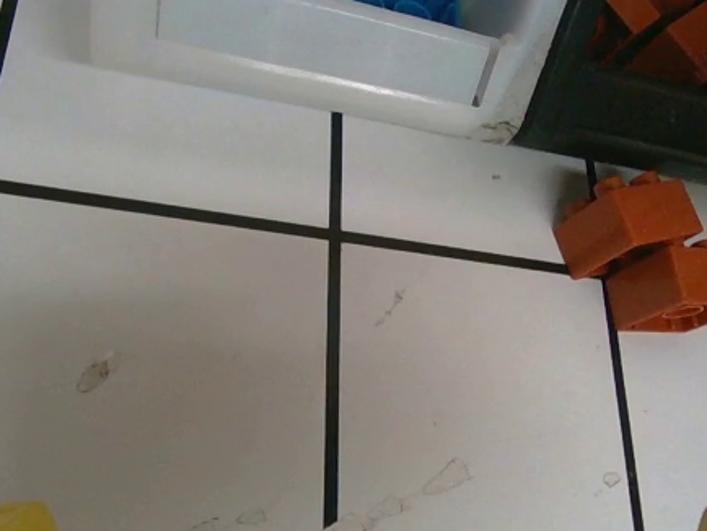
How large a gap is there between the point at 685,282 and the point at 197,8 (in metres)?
0.16

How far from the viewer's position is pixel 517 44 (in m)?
0.18

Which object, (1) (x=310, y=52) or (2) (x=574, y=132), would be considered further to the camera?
(2) (x=574, y=132)

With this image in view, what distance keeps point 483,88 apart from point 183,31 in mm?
83

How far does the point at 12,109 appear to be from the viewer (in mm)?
180

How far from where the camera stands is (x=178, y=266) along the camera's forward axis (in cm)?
17.8

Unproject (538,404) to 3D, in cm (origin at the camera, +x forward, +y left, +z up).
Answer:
(19.8, -5.8, -4.3)

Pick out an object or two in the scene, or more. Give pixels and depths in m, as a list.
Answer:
- black container [662,132]: 0.207 m

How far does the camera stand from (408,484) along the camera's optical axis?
6.91 inches

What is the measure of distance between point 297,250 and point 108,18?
3.03 inches

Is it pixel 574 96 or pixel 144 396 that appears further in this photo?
pixel 574 96

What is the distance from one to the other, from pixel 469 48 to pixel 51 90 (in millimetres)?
118

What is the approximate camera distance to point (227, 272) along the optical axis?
18.2cm

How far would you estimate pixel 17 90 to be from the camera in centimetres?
18.2

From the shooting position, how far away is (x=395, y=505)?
0.17 m

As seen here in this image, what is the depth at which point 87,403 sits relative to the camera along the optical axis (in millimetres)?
158

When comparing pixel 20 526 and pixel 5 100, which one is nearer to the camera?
pixel 20 526

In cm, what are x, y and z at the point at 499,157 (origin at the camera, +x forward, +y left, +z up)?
(23.0, -5.2, 3.8)
